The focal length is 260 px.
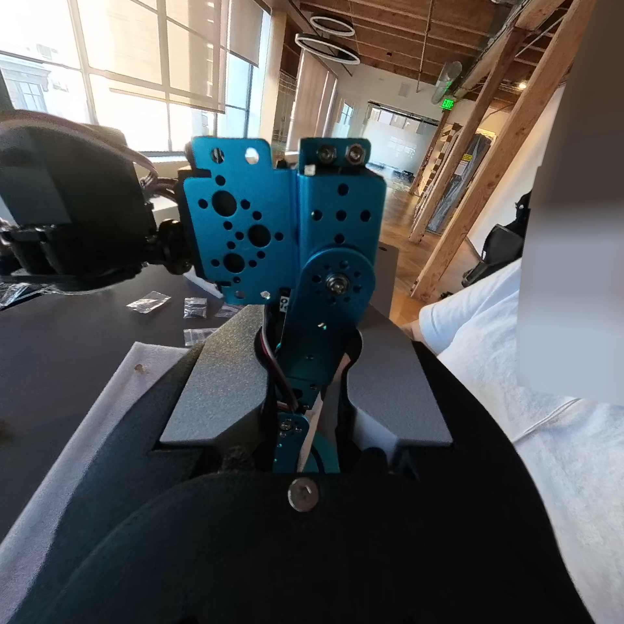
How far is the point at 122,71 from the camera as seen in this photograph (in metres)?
3.25

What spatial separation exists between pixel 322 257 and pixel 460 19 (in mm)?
6779

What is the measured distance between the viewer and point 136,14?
10.314 ft

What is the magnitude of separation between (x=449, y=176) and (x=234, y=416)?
17.433ft

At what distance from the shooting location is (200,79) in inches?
168.29

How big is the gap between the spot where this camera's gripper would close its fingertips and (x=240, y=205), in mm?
77

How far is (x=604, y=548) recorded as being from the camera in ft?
0.57

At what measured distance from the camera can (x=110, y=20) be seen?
294.8cm

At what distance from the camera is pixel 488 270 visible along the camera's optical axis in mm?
2758

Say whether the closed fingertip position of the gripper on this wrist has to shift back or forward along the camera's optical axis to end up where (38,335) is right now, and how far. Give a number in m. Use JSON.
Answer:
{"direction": "forward", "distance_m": 0.224}

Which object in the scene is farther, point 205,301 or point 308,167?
point 205,301

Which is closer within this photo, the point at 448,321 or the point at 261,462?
the point at 261,462

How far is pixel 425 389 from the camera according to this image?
76mm

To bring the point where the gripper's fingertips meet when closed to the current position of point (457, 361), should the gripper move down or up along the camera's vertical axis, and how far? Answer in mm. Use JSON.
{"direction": "down", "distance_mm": 82}

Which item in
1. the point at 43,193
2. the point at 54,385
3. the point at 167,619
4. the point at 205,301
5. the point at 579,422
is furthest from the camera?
the point at 205,301

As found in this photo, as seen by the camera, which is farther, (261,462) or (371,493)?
(261,462)

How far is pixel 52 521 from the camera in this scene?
0.765ft

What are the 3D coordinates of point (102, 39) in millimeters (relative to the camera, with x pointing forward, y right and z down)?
(2953, -2363, -3077)

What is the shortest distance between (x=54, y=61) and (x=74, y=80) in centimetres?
21.5

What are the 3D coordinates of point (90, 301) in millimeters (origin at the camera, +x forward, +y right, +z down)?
(450, -381, -19)

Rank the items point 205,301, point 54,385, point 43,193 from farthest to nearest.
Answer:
1. point 205,301
2. point 54,385
3. point 43,193

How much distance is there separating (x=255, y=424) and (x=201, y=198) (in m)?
0.07

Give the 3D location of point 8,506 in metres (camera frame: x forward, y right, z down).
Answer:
(0.235, -0.272, 0.174)

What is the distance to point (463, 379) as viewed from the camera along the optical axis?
33.0 centimetres

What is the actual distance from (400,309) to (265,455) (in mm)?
2884

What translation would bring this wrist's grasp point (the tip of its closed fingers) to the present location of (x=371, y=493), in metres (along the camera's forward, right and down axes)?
(-0.103, 0.012, 0.049)
